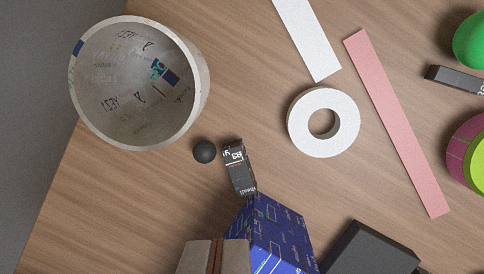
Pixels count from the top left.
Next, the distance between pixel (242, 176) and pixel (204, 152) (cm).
5
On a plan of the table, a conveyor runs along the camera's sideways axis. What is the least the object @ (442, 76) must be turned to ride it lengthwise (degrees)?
17
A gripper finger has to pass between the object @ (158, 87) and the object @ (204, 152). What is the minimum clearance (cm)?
3
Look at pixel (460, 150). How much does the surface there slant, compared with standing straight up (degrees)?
0
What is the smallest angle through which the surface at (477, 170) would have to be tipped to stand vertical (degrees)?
90
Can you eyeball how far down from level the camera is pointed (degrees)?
74
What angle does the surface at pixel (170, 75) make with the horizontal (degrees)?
0
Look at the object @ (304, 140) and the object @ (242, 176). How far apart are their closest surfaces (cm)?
5
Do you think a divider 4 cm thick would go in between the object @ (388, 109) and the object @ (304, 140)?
no
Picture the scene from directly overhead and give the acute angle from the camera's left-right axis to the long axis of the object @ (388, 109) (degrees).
59
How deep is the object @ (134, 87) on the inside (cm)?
11
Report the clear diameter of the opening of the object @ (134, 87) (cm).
8
